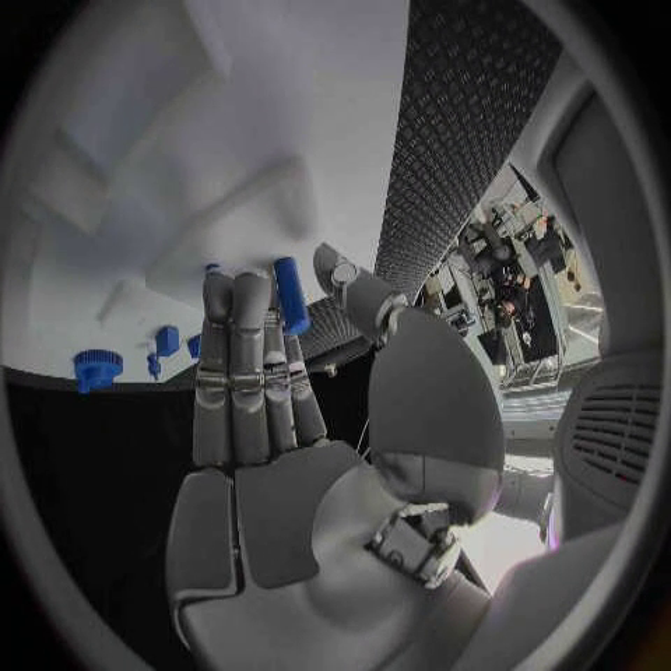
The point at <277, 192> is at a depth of 3.2 inches.
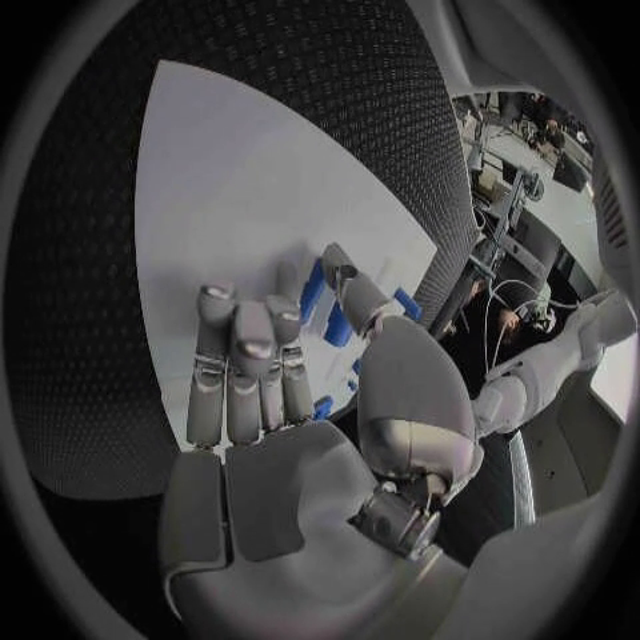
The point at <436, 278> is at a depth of 14.2 inches.
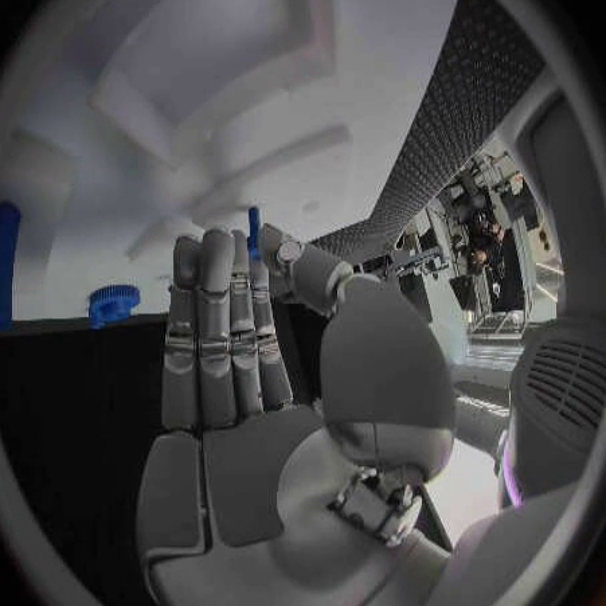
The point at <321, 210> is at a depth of 6.7 inches.
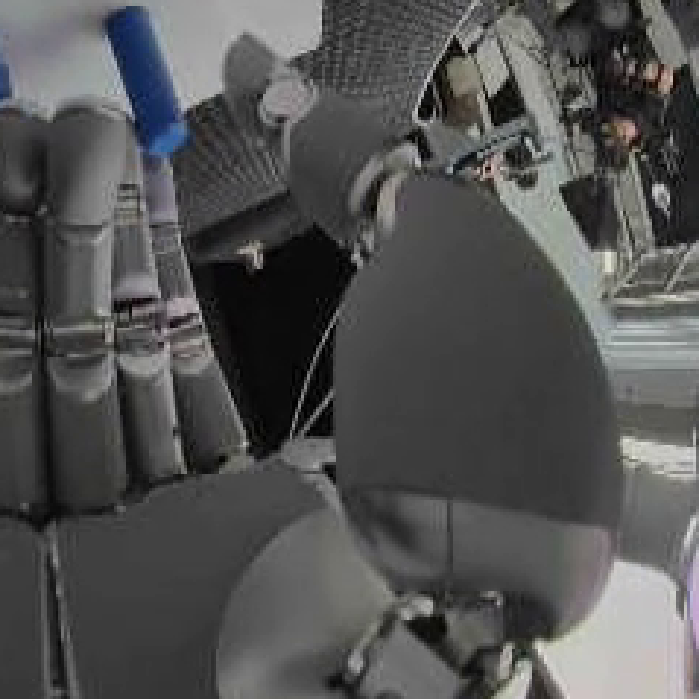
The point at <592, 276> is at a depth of 111.0 inches.
